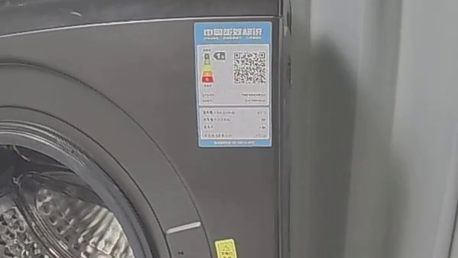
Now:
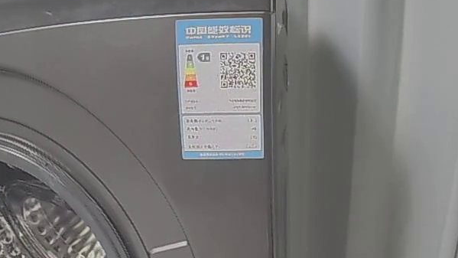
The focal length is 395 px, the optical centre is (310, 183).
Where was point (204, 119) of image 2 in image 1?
[219, 111]
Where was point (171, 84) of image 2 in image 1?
[190, 79]
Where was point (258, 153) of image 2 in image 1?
[267, 142]
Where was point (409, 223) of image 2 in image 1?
[406, 217]
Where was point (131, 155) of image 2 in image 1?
[151, 143]
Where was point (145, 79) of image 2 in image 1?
[166, 75]
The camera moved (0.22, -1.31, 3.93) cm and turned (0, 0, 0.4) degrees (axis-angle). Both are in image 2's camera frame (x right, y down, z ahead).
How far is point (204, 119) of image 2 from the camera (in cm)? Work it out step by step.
Same point in image 1: (219, 111)
Lens distortion: small
Corrected for the turn = (219, 111) rotated by (0, 0, -0.4) degrees = (218, 112)
Disparity in x = 218 − 204 = 14 px
Pixels from centre = 218 − 310 = -92 px
Depth = (focal length × move right − pixels from centre × move ahead) / disparity = (395 × 0.22 − (-92) × 3.93) / 14 = (86.9 − (-361.56)) / 14 = 448.46 / 14 = 32.0 cm
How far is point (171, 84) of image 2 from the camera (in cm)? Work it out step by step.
Same point in image 1: (190, 79)
Lens distortion: too large to triangulate
Estimated depth ≈ 30.2 cm
